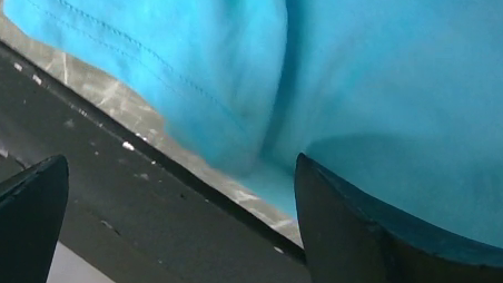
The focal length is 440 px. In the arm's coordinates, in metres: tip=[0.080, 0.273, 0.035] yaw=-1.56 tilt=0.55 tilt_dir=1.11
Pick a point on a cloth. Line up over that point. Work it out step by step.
Cloth: at (333, 3)
Spot straight below the gripper: (204, 137)
Gap right in the image ≈ 0.036 m
Gap up in the image ≈ 0.057 m
Image right, in the arm's axes = (cos(yaw), sin(yaw)) = (cos(-1.56), sin(-1.56)) = (0.011, -1.000)
Image up, in the arm's axes = (-sin(yaw), cos(yaw)) = (1.000, 0.011)
Move = gap right · image right + gap up · image up = 0.036 · (0.011, -1.000) + 0.057 · (1.000, 0.011) = (0.057, -0.035) m
New position = tip + move = (0.080, 0.273) + (0.057, -0.035) = (0.137, 0.238) m
Length of the move = √(0.057² + (-0.035)²) = 0.067 m
Already lined up (within 0.02 m)? 0.067 ≥ 0.02, so no
